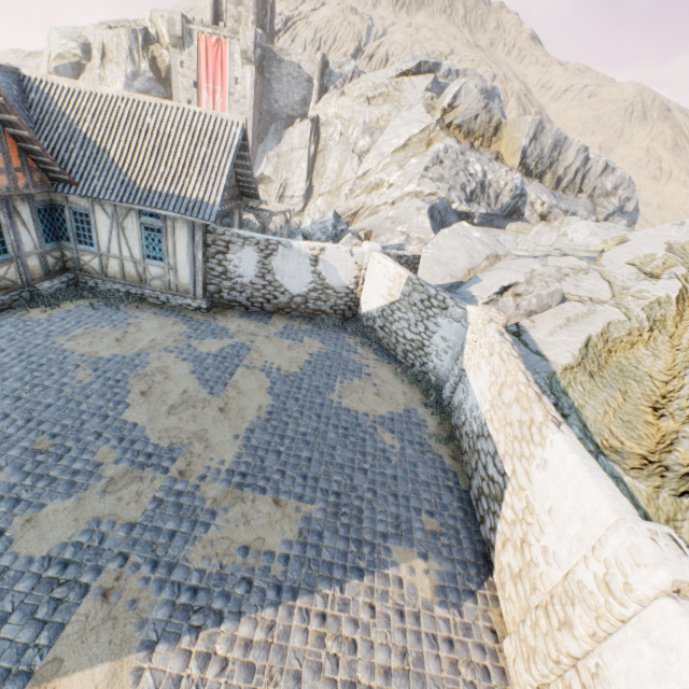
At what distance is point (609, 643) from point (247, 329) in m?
11.4

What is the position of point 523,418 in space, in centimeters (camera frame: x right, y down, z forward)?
(335, 138, 644)

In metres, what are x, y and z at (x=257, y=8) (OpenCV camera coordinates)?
(-9.49, -36.83, 37.72)

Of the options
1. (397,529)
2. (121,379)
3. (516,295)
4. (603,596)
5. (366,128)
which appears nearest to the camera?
(603,596)

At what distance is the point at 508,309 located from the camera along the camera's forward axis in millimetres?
10625

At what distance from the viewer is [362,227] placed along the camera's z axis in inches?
839

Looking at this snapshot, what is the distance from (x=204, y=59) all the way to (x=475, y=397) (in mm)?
45367

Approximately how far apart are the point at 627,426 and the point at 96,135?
17277mm

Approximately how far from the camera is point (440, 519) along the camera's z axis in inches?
282

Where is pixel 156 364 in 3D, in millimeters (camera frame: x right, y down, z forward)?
(-5317, 564, 9750)

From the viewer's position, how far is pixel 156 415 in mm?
8141

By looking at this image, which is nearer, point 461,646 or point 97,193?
point 461,646

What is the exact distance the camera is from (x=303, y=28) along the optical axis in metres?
67.4

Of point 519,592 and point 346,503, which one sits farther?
point 346,503

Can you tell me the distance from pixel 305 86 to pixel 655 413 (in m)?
45.4

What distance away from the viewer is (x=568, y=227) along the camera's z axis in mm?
18469

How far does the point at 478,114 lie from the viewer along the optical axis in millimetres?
27594

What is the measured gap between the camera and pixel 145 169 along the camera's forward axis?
11.2 metres

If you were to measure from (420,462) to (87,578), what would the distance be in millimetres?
6596

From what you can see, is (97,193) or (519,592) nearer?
(519,592)

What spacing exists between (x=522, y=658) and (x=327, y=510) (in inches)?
144

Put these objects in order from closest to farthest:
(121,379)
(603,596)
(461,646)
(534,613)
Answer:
1. (603,596)
2. (534,613)
3. (461,646)
4. (121,379)

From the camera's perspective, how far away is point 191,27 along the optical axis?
1383 inches
